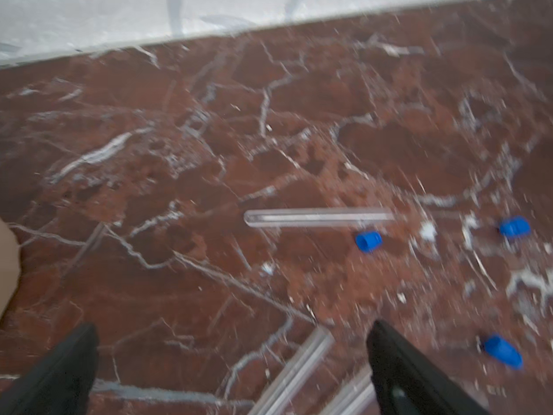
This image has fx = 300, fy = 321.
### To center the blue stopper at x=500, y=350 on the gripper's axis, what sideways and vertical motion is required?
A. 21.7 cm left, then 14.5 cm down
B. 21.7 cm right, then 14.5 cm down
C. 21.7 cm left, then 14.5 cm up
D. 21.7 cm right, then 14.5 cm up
B

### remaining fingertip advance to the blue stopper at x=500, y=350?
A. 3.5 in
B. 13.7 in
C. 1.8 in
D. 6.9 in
A

